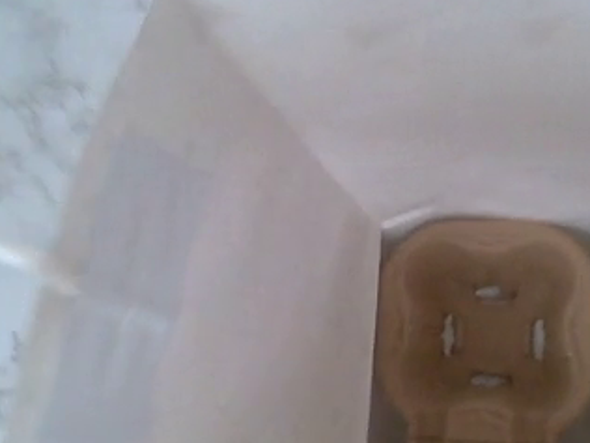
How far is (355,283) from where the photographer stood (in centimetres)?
31.9

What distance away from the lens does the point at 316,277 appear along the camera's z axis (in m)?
0.276

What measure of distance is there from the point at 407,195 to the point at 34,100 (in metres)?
0.299

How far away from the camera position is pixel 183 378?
0.203m

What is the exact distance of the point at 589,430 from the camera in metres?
0.330

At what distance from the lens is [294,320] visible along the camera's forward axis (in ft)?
0.858

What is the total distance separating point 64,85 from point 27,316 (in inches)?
6.05

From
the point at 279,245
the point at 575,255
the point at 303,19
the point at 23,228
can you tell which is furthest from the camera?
the point at 23,228

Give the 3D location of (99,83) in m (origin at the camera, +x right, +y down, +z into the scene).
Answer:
(-0.125, -0.089, 0.497)

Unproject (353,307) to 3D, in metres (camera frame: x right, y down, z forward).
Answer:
(0.026, 0.038, 0.321)

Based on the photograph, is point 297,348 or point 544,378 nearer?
point 297,348

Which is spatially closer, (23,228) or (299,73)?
(299,73)

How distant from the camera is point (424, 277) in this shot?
1.171 ft

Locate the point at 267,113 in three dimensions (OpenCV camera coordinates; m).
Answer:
(-0.008, -0.032, 0.226)

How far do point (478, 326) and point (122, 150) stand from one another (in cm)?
24.8

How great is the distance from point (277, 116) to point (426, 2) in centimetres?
7.0

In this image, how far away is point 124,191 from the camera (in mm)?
171

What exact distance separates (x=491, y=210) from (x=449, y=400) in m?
0.093

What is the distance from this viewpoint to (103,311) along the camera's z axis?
17.0 centimetres

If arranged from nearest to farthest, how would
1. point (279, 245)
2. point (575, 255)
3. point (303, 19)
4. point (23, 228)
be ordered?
point (303, 19), point (279, 245), point (575, 255), point (23, 228)

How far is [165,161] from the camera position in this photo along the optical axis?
0.182 metres

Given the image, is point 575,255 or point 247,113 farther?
point 575,255

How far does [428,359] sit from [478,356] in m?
0.027
